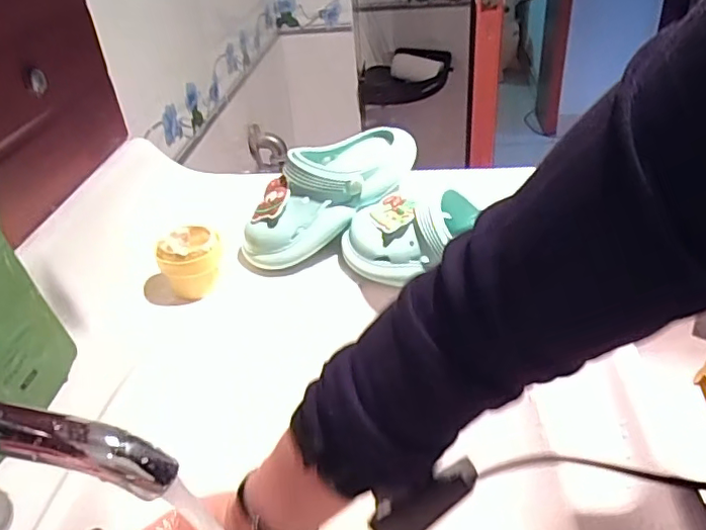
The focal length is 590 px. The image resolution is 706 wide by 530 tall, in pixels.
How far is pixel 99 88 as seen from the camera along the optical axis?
1.920 feet

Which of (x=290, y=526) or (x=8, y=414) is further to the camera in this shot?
(x=290, y=526)

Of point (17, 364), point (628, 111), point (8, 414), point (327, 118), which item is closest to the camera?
point (628, 111)

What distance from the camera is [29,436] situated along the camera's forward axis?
26.1cm

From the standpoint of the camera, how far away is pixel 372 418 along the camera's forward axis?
0.30 metres

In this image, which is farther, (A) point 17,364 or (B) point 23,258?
(B) point 23,258

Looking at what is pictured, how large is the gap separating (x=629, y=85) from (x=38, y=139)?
45.6 cm

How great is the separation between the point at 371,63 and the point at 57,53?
4.464 ft

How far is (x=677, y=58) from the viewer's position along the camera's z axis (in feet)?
0.64

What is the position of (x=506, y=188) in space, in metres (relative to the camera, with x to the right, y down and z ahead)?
(0.170, -0.085, 0.651)

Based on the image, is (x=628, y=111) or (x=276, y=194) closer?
(x=628, y=111)

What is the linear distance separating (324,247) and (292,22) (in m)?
1.08

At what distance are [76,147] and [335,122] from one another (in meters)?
1.12

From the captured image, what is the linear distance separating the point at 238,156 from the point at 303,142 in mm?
380

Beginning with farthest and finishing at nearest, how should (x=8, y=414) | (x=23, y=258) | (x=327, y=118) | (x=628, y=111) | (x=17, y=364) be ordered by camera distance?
(x=327, y=118) > (x=23, y=258) > (x=17, y=364) > (x=8, y=414) > (x=628, y=111)

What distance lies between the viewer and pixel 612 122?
214 millimetres

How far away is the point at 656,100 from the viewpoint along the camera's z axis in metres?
0.20

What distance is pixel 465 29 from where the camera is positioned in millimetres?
1713

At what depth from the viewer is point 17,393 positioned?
39.4 centimetres

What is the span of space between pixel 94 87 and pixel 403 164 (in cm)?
31.6

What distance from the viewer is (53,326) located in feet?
1.49

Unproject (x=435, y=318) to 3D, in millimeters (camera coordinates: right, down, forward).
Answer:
(39, 25, 278)

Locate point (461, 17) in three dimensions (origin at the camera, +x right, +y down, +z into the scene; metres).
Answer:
(0.312, -0.710, 1.683)
